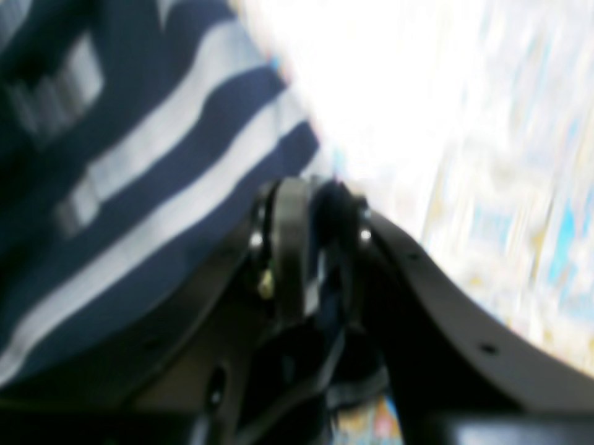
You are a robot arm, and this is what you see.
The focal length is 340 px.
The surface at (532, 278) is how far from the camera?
Approx. 19.7 cm

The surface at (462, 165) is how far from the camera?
Approx. 19.1 cm

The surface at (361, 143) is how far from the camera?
Approx. 18.3 cm

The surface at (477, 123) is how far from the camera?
Approx. 19.2 cm

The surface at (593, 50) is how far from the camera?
Approx. 20.3 cm

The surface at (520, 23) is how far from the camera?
Approx. 19.5 cm

